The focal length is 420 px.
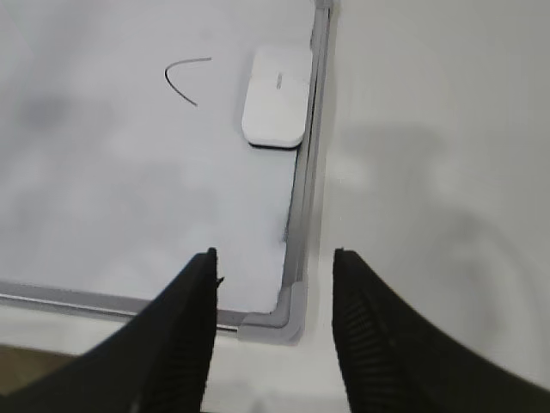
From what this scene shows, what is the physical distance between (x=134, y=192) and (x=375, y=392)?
0.348m

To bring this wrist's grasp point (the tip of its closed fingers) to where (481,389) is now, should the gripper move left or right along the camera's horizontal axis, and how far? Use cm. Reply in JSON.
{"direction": "right", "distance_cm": 3.0}

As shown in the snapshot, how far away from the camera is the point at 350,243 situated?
1.249 feet

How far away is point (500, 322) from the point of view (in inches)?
13.66

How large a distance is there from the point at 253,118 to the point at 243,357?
0.213 metres

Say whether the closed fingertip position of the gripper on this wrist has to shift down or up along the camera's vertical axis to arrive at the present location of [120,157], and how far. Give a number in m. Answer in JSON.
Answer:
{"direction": "up", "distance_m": 0.057}

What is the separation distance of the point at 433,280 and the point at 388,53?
0.279 m

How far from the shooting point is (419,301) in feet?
1.165

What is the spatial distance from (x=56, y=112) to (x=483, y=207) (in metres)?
0.436

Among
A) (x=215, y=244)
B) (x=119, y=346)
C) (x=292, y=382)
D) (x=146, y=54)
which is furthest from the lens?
(x=146, y=54)

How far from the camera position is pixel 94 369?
67 mm

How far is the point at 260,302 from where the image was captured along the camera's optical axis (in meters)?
0.336

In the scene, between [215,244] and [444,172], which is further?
[444,172]

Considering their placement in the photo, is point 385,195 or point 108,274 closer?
point 108,274

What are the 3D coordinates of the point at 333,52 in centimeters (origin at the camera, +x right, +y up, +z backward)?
(6.7, 16.5, -50.5)

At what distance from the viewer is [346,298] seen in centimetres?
10.1

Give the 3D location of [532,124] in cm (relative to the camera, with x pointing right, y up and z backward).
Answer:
(27.3, 7.1, -45.4)

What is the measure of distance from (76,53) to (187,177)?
0.221 meters

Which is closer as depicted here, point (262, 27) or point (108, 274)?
point (108, 274)

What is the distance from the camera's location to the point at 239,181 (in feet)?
1.307

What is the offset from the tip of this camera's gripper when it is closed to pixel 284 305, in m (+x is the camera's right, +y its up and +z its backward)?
(0.007, -0.065, -0.211)

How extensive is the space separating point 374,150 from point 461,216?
10.5 centimetres

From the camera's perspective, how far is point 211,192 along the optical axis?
1.289 feet

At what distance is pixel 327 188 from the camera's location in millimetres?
409

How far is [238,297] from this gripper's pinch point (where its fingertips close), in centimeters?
22.7

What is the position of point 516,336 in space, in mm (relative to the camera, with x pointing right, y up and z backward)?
(192, -117, -342)

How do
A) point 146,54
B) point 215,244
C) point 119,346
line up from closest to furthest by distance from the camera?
point 119,346 → point 215,244 → point 146,54
